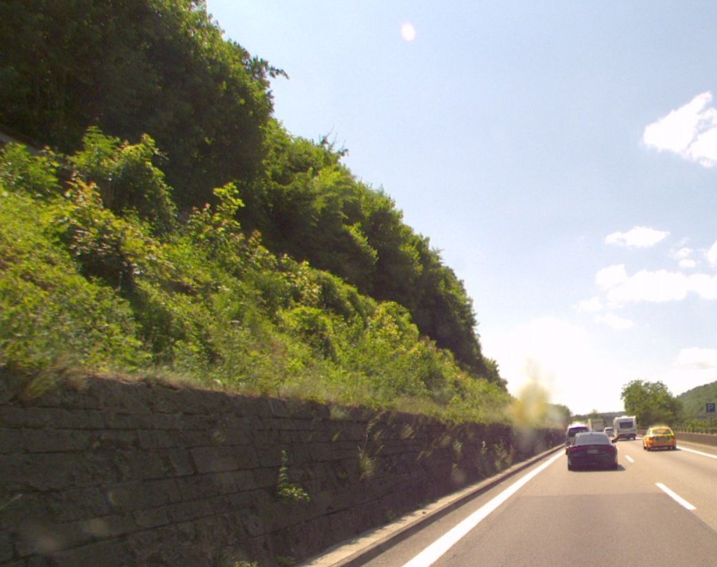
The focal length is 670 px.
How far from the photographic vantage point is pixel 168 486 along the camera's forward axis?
608 cm

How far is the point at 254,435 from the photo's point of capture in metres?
7.84

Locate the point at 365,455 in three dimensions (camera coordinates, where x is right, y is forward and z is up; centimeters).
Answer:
(10, 1046, -258)

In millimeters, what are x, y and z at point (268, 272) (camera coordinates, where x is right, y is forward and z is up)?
(-1998, 18206, 178)

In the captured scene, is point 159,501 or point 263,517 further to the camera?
point 263,517

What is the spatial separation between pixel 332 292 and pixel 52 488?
20.5 m

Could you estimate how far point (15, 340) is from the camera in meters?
5.44

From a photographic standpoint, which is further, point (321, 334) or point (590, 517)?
point (321, 334)

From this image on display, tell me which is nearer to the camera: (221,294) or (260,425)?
(260,425)

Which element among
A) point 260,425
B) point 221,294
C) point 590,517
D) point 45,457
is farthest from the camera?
point 221,294

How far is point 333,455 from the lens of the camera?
9.52 m

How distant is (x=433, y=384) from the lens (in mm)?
25421

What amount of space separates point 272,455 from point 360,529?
211 centimetres

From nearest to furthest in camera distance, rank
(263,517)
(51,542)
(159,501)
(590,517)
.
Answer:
(51,542) → (159,501) → (263,517) → (590,517)

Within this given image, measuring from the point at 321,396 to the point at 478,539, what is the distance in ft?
9.93

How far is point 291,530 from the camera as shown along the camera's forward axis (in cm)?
751

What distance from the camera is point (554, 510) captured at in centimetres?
1177

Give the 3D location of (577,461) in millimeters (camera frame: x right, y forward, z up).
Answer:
(7476, 21975, -5964)

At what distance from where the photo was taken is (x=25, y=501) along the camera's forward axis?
15.6 feet

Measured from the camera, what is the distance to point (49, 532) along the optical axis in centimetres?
475

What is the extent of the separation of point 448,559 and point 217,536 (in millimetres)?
2672

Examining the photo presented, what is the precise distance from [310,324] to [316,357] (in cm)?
126

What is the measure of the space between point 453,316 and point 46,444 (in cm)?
7119
